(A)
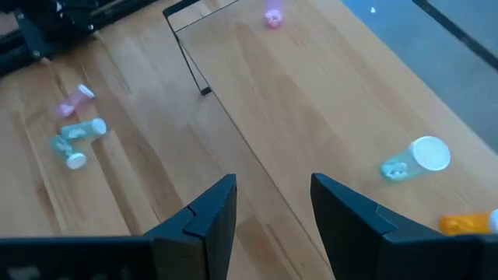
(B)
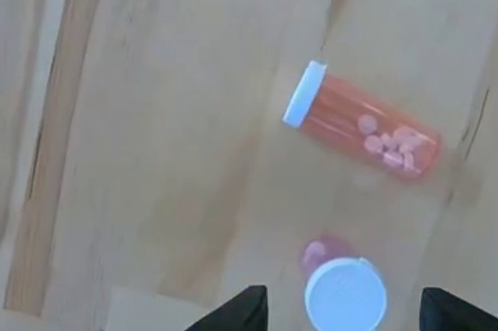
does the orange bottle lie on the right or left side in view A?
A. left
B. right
B
